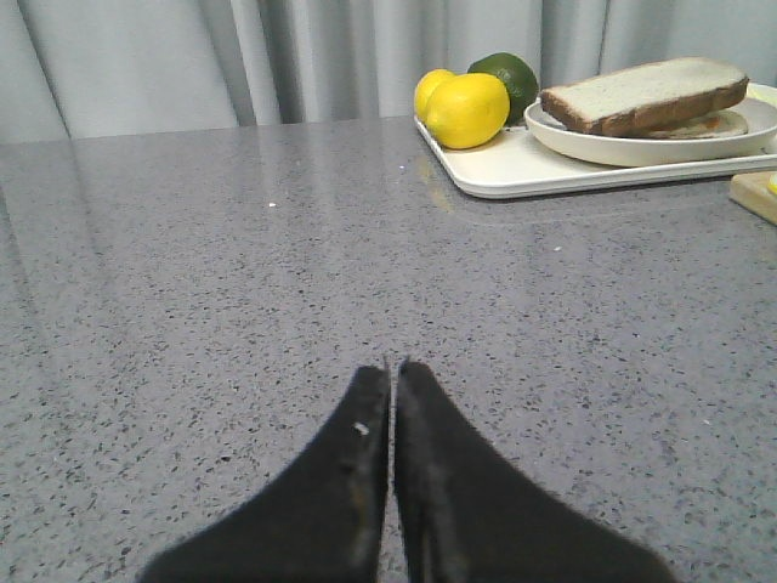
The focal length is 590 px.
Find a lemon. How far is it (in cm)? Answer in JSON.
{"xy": [468, 108], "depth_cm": 50.3}
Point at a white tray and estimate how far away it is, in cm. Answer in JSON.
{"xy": [514, 167], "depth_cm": 48.0}
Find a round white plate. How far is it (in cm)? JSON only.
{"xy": [591, 148], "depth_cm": 44.6}
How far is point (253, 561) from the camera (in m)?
0.058
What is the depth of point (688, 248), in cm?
32.7
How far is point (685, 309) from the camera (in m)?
0.270
